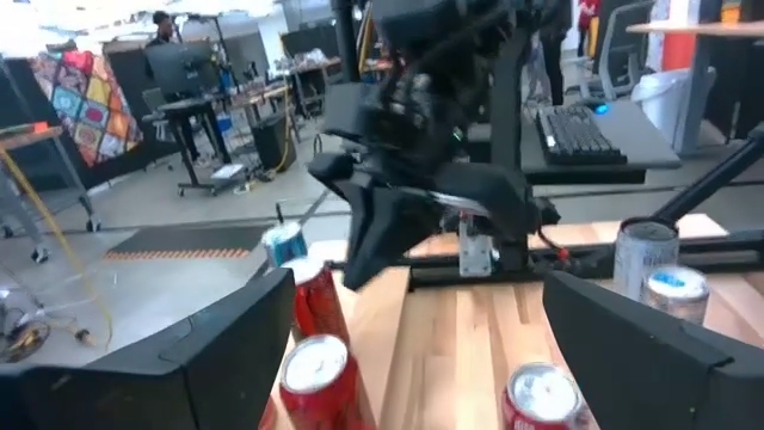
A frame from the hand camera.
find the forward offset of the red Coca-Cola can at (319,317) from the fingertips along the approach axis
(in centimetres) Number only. 27.1
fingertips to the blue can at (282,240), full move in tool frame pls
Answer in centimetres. 14.3 left, 13.9 down and 35.6 forward
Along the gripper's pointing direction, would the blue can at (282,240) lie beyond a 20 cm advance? Yes
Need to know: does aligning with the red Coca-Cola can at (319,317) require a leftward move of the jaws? Yes
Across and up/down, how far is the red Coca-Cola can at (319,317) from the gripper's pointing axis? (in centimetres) 8.5 left and 19.5 down
